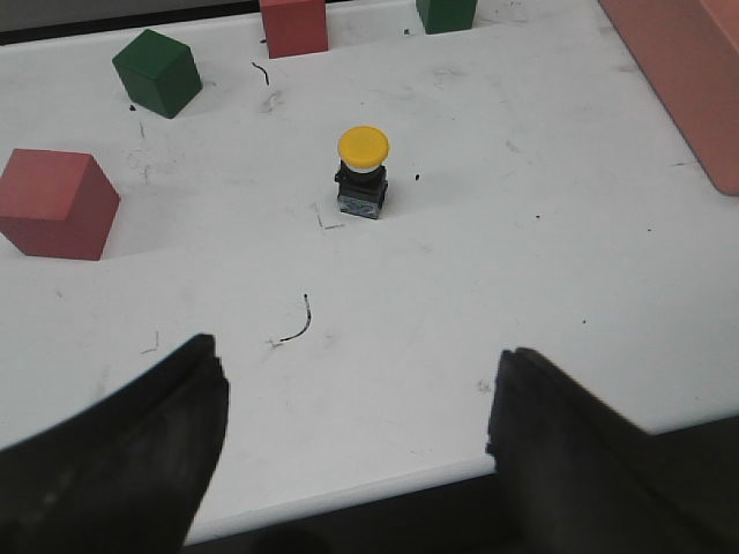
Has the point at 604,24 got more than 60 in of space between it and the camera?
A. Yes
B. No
B. No
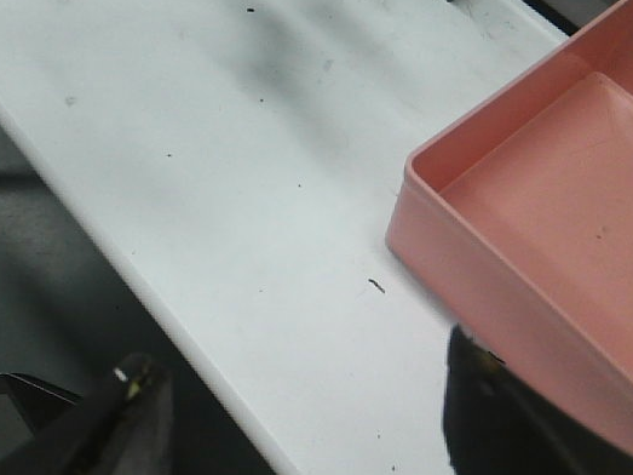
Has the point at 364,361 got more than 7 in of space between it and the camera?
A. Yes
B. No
A. Yes
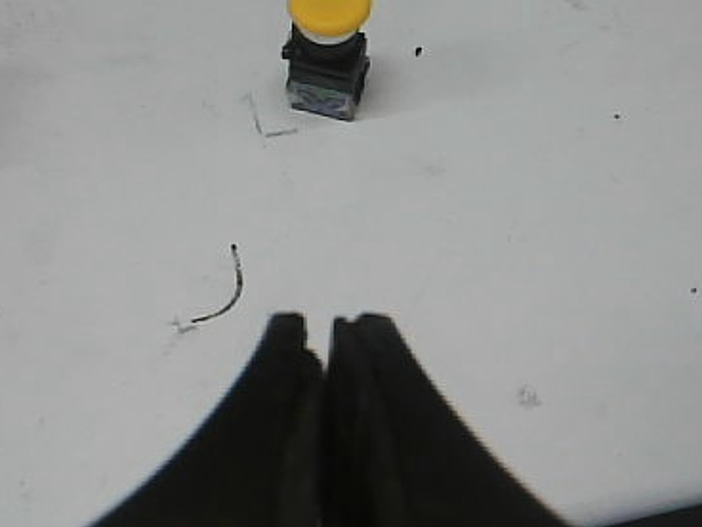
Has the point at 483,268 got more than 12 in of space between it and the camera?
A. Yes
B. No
A. Yes
